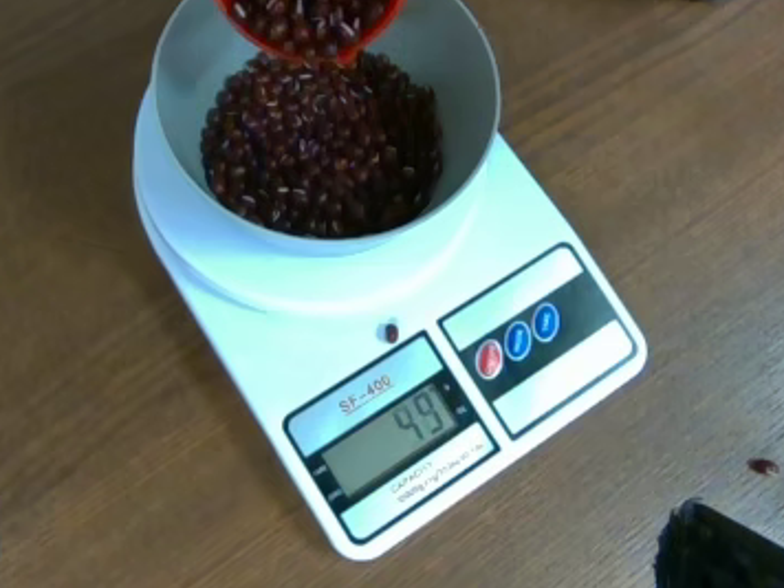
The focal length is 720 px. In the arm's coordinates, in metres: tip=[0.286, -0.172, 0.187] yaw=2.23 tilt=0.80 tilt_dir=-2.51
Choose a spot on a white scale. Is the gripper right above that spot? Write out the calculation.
White scale: pixel (397, 419)
Where the gripper would land: (318, 540)
Error right in the picture ≈ 0.030 m
Error up in the picture ≈ 0.045 m
Picture right, in the arm's axes = (cos(yaw), sin(yaw)) = (cos(2.23), sin(2.23)) = (-0.612, 0.790)
Picture up, in the arm's axes = (-sin(yaw), cos(yaw)) = (-0.790, -0.612)
Move = error right × picture right + error up × picture up = 0.030 × (-0.612, 0.790) + 0.045 × (-0.790, -0.612) = (-0.054, -0.004) m
New position = tip + move = (0.286, -0.172) + (-0.054, -0.004) = (0.232, -0.176) m
Distance to move = √((-0.054)² + (-0.004)²) = 0.054 m
Lined up (within 0.02 m)? 0.054 ≥ 0.02, so no
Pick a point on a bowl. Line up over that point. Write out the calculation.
Bowl: pixel (432, 40)
Where the gripper would land: (318, 540)
Error right in the picture ≈ 0.039 m
Error up in the picture ≈ 0.181 m
Picture right, in the arm's axes = (cos(yaw), sin(yaw)) = (cos(2.23), sin(2.23)) = (-0.612, 0.790)
Picture up, in the arm's axes = (-sin(yaw), cos(yaw)) = (-0.790, -0.612)
Move = error right × picture right + error up × picture up = 0.039 × (-0.612, 0.790) + 0.181 × (-0.790, -0.612) = (-0.167, -0.080) m
New position = tip + move = (0.286, -0.172) + (-0.167, -0.080) = (0.119, -0.252) m
Distance to move = √((-0.167)² + (-0.080)²) = 0.185 m
Already lined up (within 0.02 m)? 0.185 ≥ 0.02, so no
